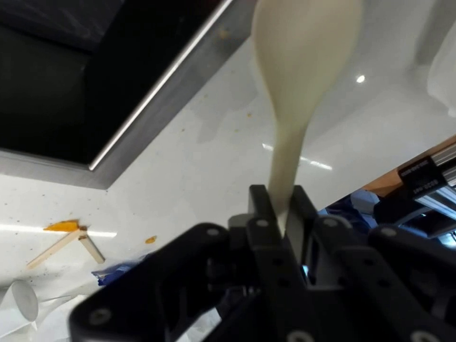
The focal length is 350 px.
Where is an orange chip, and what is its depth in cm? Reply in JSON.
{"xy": [63, 225], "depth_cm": 23.1}
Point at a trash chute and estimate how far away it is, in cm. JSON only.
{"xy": [159, 114], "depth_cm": 16.1}
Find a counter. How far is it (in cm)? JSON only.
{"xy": [180, 199], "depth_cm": 24.0}
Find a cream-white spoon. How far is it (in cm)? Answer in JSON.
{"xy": [303, 52], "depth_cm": 12.9}
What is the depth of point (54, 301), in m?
0.363
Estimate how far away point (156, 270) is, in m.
0.100
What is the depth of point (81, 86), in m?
0.192
